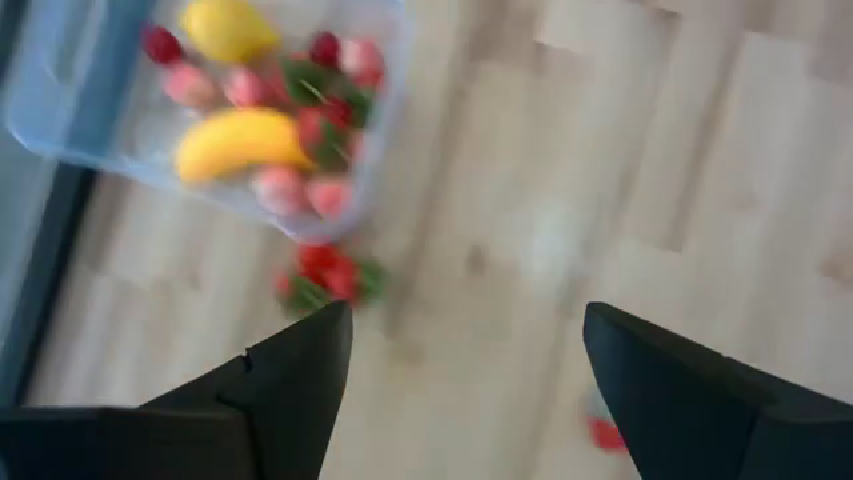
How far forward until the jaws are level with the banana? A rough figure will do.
Approx. 18 cm.
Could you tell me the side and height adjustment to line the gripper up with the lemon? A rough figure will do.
14 cm left and 9 cm up, then it's aligned.
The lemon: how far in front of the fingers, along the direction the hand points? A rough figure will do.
20 cm along the approach axis.
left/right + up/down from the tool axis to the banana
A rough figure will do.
13 cm left and 2 cm up to line up with the banana.
